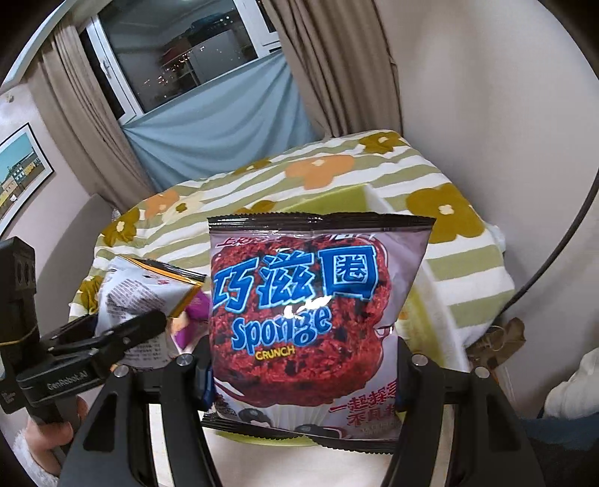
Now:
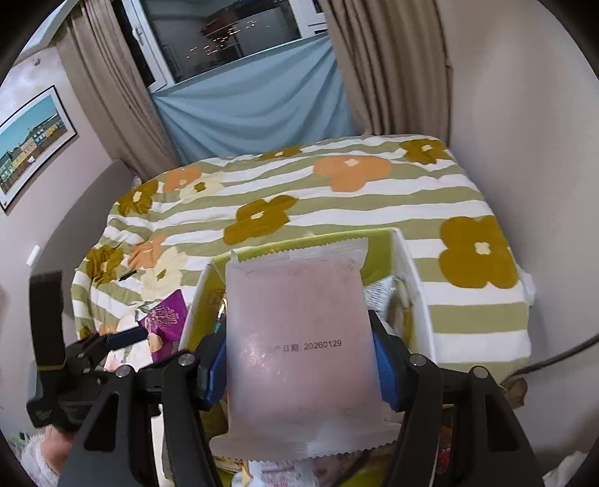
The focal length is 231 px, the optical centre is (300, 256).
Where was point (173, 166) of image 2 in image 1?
[151, 194]
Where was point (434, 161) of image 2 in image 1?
[391, 149]
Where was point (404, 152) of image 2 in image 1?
[364, 147]
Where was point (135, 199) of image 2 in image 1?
[119, 229]
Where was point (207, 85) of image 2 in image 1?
[175, 112]
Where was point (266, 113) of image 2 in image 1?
[232, 133]
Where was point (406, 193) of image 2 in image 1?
[371, 180]
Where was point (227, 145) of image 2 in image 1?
[198, 168]
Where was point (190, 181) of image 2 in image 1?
[170, 205]
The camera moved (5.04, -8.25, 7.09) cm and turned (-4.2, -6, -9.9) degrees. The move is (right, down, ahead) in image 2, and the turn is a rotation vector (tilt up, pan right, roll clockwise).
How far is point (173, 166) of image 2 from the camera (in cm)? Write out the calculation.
Same point in image 1: (151, 194)
Lens distortion: too large to triangulate
Depth by eye: about 134.1 cm
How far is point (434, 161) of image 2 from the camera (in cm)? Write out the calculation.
Same point in image 1: (391, 149)
Lens distortion: too large to triangulate
Depth by eye: about 75.9 cm
